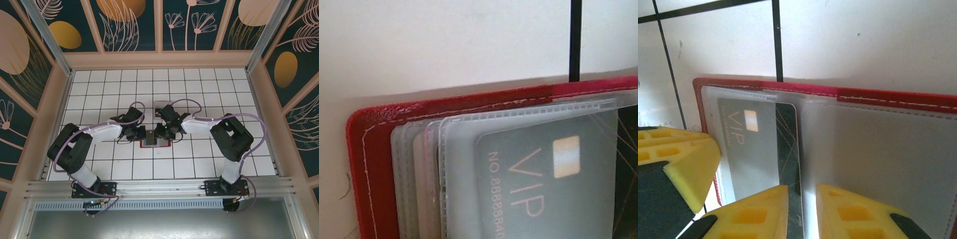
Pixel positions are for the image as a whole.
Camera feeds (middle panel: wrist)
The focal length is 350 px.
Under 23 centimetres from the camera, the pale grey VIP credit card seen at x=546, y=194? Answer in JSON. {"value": true}
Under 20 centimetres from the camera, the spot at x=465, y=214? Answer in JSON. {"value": true}
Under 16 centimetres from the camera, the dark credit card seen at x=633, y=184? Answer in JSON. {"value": true}
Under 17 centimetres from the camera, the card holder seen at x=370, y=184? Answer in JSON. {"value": true}
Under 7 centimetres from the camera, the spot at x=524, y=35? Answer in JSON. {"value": false}
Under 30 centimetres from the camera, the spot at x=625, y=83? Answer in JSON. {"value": true}
